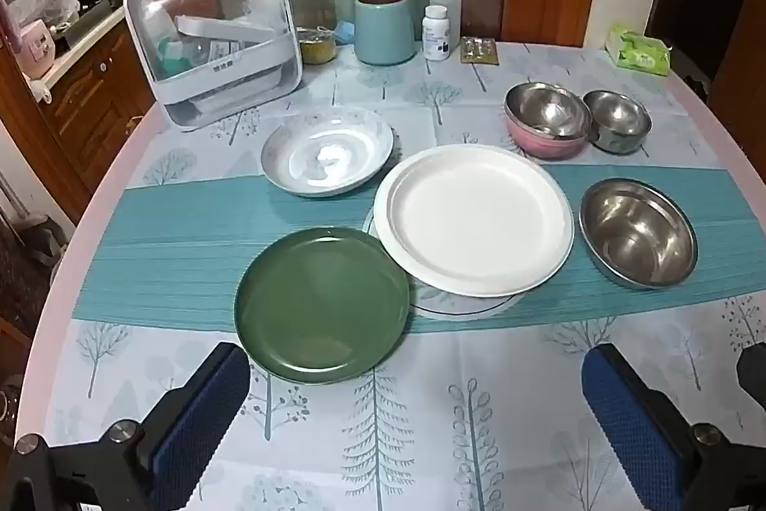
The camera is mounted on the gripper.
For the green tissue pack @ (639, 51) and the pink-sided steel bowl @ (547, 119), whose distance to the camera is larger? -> the green tissue pack
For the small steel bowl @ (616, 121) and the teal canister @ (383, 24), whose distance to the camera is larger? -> the teal canister
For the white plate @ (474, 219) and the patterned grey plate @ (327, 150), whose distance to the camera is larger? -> the patterned grey plate
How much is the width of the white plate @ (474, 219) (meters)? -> 0.225 meters
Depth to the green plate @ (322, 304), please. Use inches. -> 15.2 inches
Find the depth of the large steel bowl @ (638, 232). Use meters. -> 0.428 meters
